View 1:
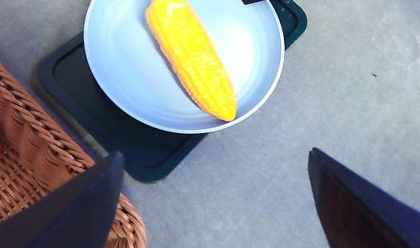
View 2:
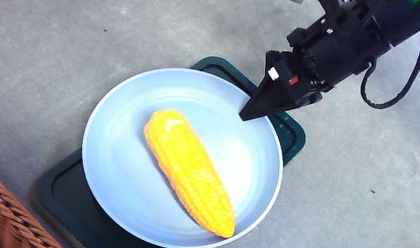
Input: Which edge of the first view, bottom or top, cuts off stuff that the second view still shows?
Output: top
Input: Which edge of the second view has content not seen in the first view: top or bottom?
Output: top
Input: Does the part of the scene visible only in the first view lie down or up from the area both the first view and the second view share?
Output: down
